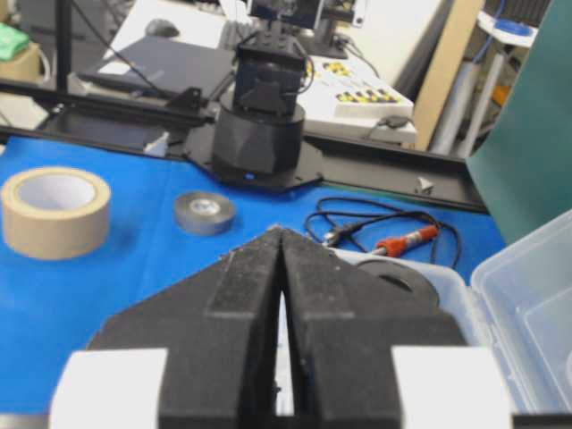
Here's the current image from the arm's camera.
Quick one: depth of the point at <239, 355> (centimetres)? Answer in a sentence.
The picture puts the point at <239, 355> at a depth of 7.6 cm.
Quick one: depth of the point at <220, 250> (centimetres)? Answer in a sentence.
The picture puts the point at <220, 250> at a depth of 63.2 cm.
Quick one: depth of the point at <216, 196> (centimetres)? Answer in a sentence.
The picture puts the point at <216, 196> at a depth of 69.2 cm.
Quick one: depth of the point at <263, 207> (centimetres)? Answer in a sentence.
The picture puts the point at <263, 207> at a depth of 72.8 cm.
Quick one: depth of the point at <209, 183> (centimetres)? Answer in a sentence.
The picture puts the point at <209, 183> at a depth of 75.2 cm.
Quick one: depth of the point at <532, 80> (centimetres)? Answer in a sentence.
The picture puts the point at <532, 80> at a depth of 80.7 cm.
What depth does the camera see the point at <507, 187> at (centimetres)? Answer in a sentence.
The z-distance from the camera to the point at <507, 187> is 81.1 cm.
